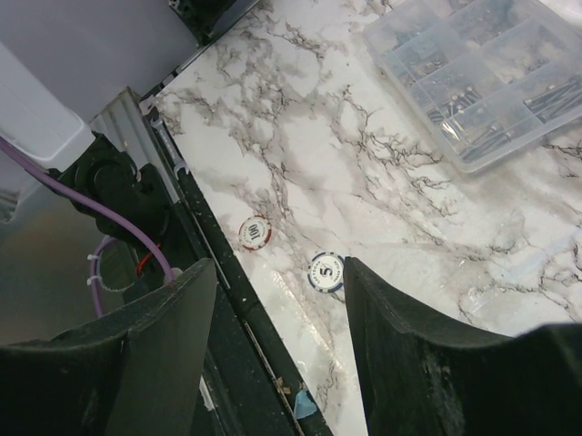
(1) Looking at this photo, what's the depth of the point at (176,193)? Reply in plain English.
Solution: Along the camera's viewing axis, the point at (176,193) is 475 mm out.
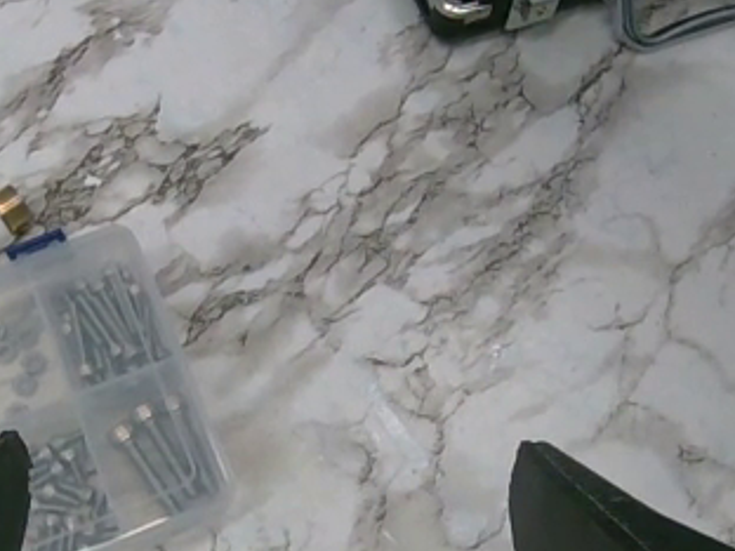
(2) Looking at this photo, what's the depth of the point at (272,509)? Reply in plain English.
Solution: Along the camera's viewing axis, the point at (272,509) is 407 mm out.
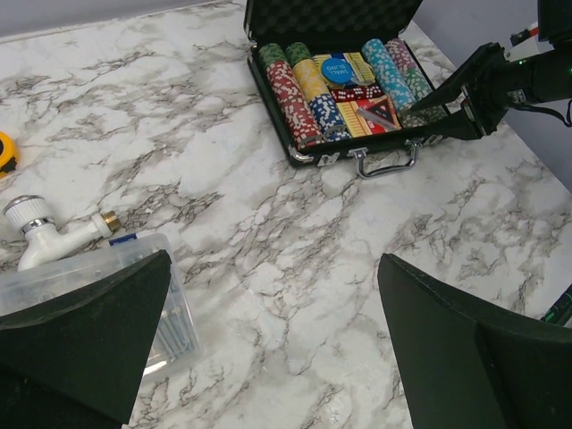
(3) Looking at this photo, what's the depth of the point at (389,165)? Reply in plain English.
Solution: Along the camera's viewing axis, the point at (389,165) is 537 mm out.
